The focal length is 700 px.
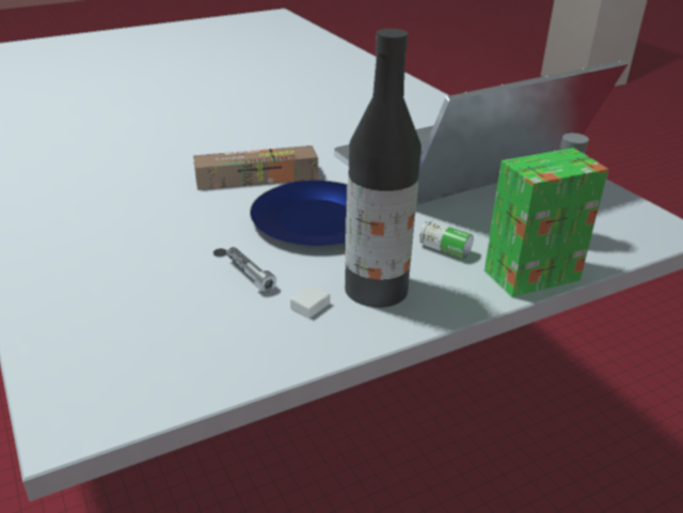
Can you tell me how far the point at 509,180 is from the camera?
31.14 inches

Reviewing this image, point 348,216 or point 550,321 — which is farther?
point 550,321

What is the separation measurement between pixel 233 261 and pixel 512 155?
0.448 metres

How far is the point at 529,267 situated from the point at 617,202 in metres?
0.300

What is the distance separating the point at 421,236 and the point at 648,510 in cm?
85.2

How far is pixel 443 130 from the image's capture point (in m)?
0.902

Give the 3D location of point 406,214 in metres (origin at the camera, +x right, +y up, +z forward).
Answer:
(0.069, 0.045, 0.753)

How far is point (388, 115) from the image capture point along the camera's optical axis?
70.2 centimetres

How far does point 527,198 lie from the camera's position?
766 mm

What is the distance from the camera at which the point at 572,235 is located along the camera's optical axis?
0.818 m

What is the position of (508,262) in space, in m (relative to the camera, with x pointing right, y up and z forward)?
(0.193, -0.007, 0.825)

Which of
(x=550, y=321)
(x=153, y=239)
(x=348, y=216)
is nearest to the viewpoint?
(x=348, y=216)

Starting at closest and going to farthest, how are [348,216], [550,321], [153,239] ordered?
[348,216] < [153,239] < [550,321]

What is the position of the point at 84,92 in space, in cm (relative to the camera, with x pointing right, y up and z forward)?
(-51.3, 32.7, 138.3)

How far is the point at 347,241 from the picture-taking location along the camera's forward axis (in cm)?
79.3

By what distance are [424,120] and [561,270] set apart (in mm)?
531

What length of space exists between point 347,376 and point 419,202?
0.368 meters

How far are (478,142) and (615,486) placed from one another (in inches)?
33.35

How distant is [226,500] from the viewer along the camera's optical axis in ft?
4.479

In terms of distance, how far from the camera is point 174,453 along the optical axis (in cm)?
145.9

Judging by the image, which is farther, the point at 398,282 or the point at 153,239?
the point at 153,239

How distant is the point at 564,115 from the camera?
3.346 ft
